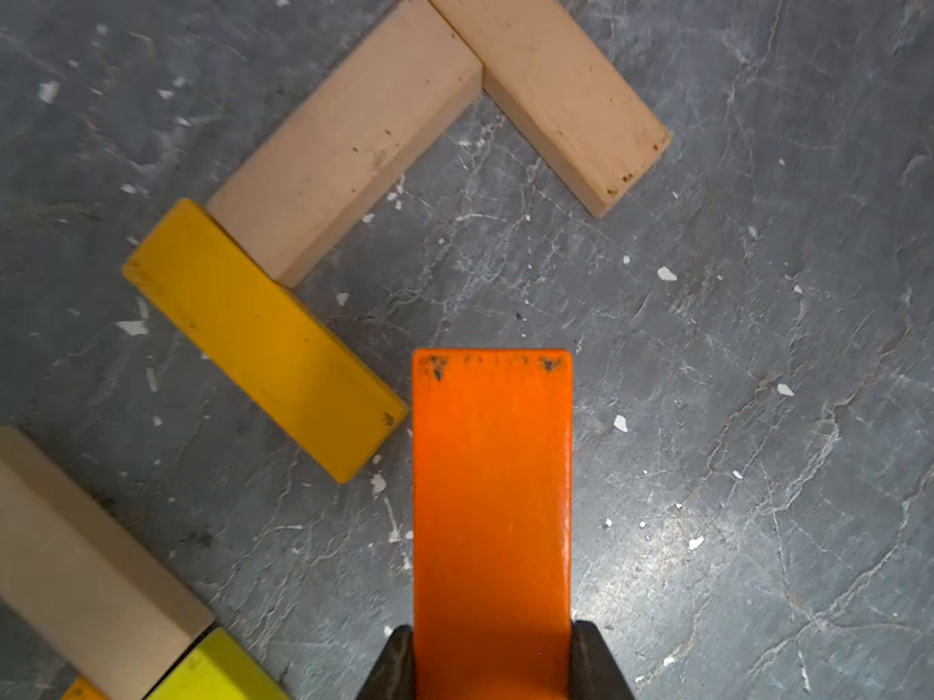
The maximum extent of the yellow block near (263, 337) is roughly 8.8 cm.
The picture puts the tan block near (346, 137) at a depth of 13.7 cm.
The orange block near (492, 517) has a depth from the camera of 7.7 cm.
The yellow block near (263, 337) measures 2.9 cm across.
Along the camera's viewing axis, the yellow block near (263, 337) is 13.7 cm out.
